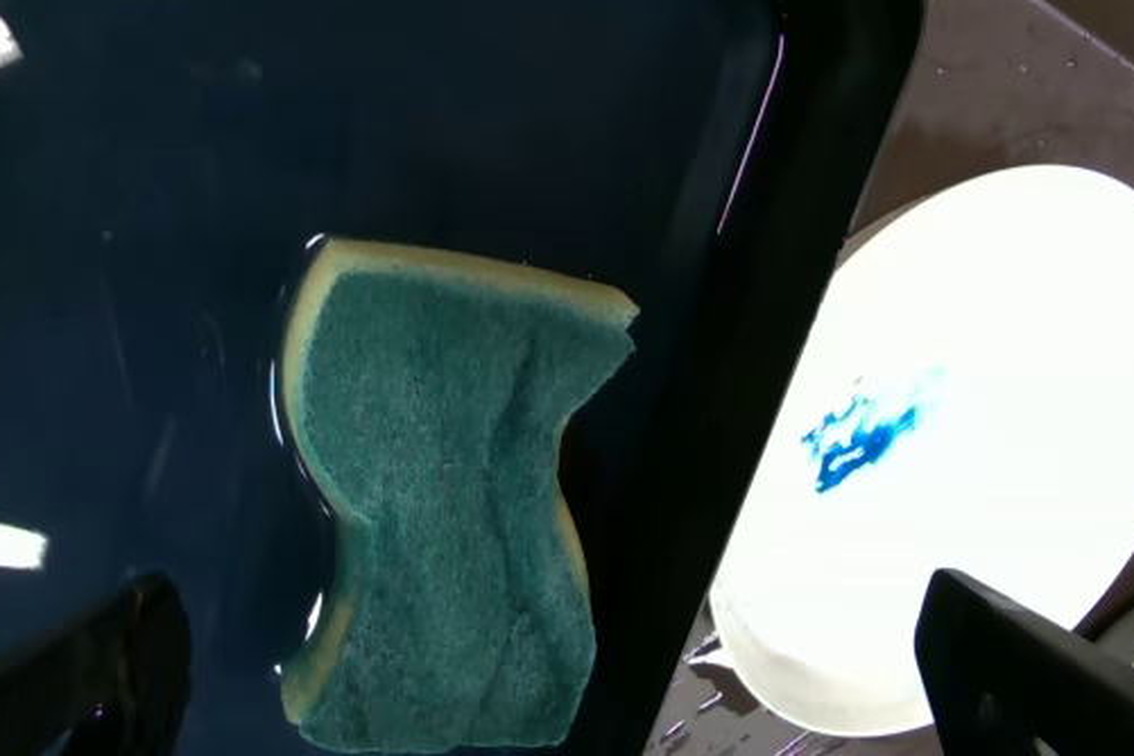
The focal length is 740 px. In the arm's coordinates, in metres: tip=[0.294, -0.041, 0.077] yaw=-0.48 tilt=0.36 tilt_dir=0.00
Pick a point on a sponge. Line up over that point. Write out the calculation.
Sponge: at (440, 485)
Where the gripper would land: (455, 437)
Offset right in the picture ≈ -0.003 m
Offset up in the picture ≈ -0.011 m
Picture right, in the arm's axes = (cos(yaw), sin(yaw)) = (cos(-0.48), sin(-0.48)) = (0.887, -0.462)
Picture up, in the arm's axes = (-sin(yaw), cos(yaw)) = (0.462, 0.887)
Move = offset right · picture right + offset up · picture up = -0.003 · (0.887, -0.462) + (-0.011) · (0.462, 0.887) = (-0.008, -0.008) m
New position = tip + move = (0.294, -0.041) + (-0.008, -0.008) = (0.286, -0.049) m
Distance to move = √((-0.008)² + (-0.008)²) = 0.011 m
Lined up before the move (within 0.02 m)? 0.011 < 0.02, so yes
